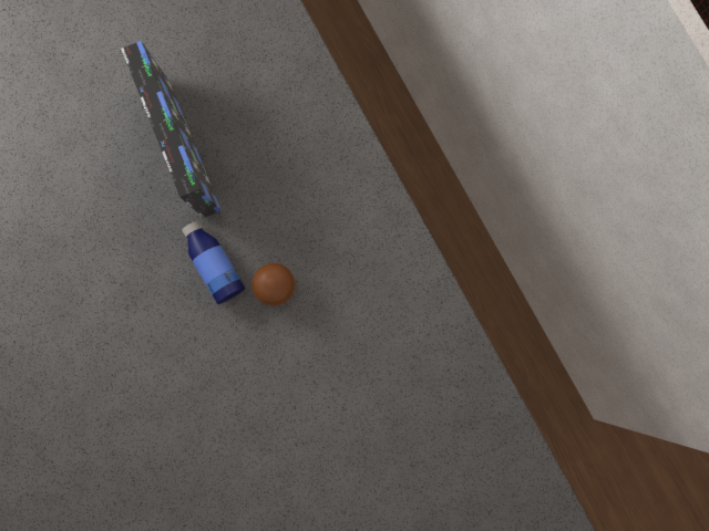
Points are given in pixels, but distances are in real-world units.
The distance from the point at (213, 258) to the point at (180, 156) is 17.3 cm.
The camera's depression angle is 83°.
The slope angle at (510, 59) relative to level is 90°.
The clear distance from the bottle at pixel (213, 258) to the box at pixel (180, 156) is 1.0 cm.
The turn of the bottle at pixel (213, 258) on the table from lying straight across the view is 59°.
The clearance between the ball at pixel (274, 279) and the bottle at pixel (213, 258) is 1.3 cm.
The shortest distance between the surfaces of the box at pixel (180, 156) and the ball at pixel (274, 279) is 11.9 cm.
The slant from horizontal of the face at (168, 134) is 0°.
